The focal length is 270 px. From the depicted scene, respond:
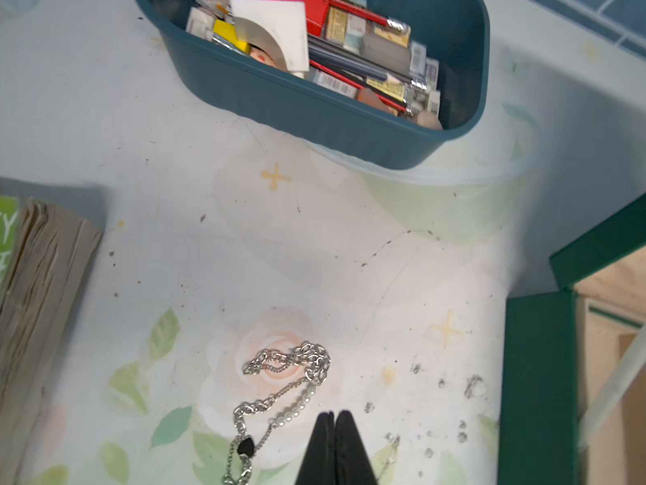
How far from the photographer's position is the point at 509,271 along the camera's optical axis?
0.807ft

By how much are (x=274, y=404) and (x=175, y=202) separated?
0.483 feet

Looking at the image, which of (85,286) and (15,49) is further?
(15,49)

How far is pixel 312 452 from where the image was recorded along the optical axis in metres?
0.069

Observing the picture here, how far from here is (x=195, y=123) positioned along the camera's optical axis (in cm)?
21.7

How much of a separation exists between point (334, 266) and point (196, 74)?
0.154 metres

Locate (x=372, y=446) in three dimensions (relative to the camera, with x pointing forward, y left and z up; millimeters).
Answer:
(184, -36, -135)

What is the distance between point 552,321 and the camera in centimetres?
18.9

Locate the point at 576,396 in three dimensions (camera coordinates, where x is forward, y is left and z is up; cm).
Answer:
(16.3, -16.3, -9.3)

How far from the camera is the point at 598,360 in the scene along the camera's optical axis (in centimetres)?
18.0

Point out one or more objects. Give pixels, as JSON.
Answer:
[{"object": "jewelry chain", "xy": [318, 366]}]

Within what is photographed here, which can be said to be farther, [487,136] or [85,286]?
[487,136]

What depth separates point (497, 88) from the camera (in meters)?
0.309

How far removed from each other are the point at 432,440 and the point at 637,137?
451 mm

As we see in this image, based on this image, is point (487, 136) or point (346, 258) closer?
point (346, 258)

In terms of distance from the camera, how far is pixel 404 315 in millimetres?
214

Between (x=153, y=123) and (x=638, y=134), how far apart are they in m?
0.560

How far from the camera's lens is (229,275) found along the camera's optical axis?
0.194 meters
